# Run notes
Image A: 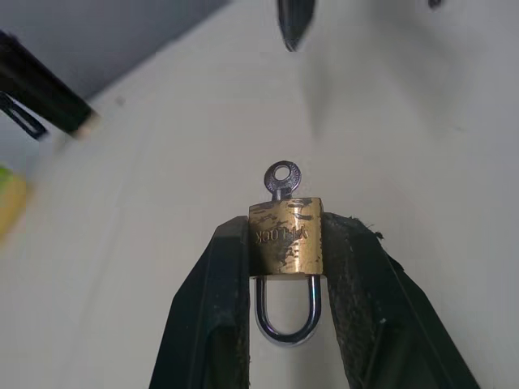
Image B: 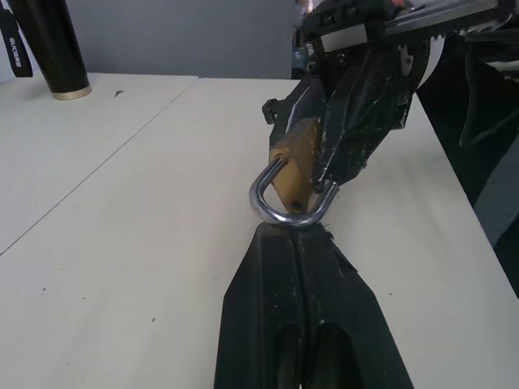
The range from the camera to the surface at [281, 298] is 0.06 m.
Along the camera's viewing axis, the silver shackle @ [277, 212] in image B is 0.08 m out.
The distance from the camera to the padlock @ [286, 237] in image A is 0.09 m.
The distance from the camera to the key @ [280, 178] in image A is 0.11 m.
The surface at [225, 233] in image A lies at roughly 0.08 m from the camera.
